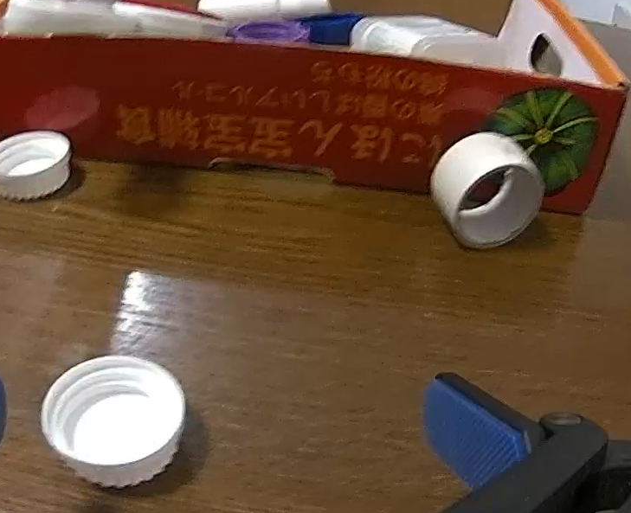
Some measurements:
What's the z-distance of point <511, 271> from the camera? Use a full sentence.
From where the picture was taken, point <511, 271> is about 267 mm away.
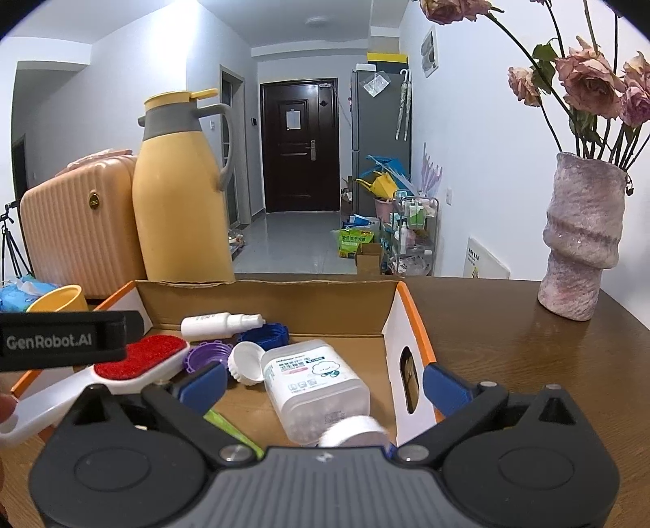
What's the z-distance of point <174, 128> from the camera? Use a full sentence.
From where the picture was taken, point <174, 128> is about 323 mm away.
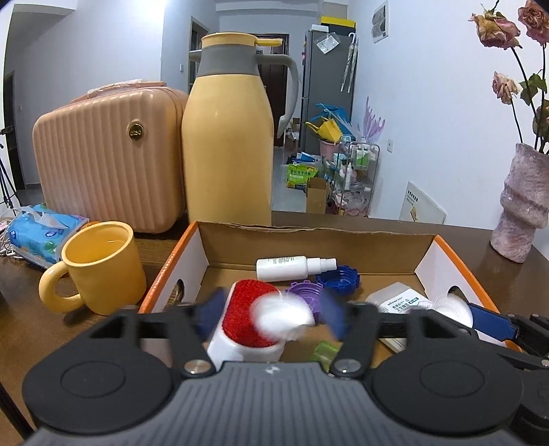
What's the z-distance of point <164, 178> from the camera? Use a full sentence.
From where the picture was taken, point <164, 178> is about 339 mm away.
